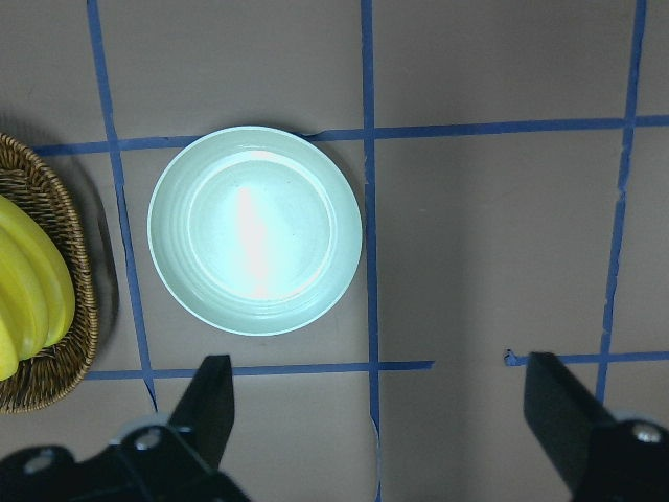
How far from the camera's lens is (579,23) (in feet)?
1.392

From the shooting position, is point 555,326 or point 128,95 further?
point 555,326

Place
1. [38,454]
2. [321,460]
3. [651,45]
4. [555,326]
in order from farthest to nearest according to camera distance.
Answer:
1. [321,460]
2. [555,326]
3. [651,45]
4. [38,454]

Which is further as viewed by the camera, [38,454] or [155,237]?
[155,237]

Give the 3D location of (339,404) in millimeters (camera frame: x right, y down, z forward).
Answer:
(-4, 167, 525)

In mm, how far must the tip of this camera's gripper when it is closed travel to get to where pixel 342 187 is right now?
300

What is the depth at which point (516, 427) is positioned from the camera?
20.99 inches

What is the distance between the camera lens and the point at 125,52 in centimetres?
43.3

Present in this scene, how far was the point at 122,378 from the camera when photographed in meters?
0.518

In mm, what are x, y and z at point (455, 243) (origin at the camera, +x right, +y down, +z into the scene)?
(110, -5, 478)

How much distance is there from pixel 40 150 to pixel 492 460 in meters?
0.564

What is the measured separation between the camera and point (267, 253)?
1.553 feet

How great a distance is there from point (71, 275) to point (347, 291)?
10.43 inches

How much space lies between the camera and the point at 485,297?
1.617 ft

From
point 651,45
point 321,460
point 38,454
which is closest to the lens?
point 38,454

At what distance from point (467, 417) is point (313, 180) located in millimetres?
305

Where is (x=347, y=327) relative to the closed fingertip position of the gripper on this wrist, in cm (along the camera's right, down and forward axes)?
(-0.6, 4.3, 34.3)

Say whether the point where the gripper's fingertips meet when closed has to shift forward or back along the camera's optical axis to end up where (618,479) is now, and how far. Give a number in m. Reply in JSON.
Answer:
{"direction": "back", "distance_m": 0.080}

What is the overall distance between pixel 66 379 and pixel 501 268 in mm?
447

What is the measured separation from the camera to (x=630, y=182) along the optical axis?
1.517 feet

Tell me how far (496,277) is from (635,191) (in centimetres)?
15.2

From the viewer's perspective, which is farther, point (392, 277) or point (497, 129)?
point (392, 277)

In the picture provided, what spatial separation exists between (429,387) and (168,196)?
1.070 feet

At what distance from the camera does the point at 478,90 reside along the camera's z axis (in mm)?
440

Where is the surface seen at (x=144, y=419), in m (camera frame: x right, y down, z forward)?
(-0.215, 0.186, 0.530)

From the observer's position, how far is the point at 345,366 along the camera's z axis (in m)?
0.513

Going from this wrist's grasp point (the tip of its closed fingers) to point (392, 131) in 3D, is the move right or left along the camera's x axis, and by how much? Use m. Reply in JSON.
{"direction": "right", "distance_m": 0.034}
